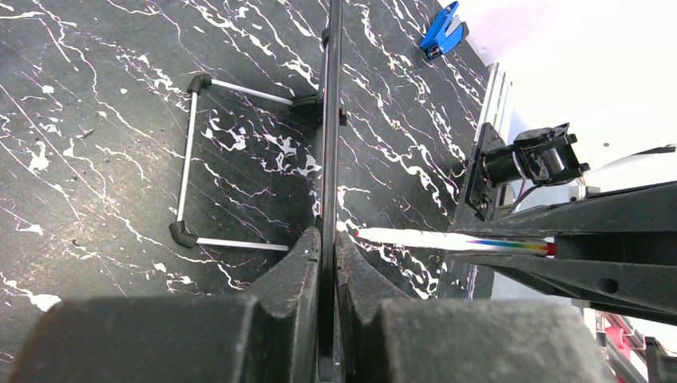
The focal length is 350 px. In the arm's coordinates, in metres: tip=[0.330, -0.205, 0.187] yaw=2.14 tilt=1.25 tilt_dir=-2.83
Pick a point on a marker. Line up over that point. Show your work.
Marker: at (447, 241)
Spot straight below the gripper: (198, 264)
Gap right in the picture: about 0.092 m
Gap up in the picture: about 0.006 m
Picture right, in the arm's axes = (cos(yaw), sin(yaw)) = (cos(2.14), sin(2.14)) = (-0.539, 0.842)
Picture up, in the arm's axes = (-sin(yaw), cos(yaw)) = (-0.842, -0.539)
Move = gap right * picture right + gap up * picture up = 0.092 * (-0.539, 0.842) + 0.006 * (-0.842, -0.539) = (-0.055, 0.074) m
Target = tip + move = (0.330, -0.205) + (-0.055, 0.074) = (0.275, -0.131) m
Distance to move = sqrt((-0.055)^2 + 0.074^2) = 0.092 m
Lined up to begin with (within 0.02 m)? 0.092 >= 0.02, so no
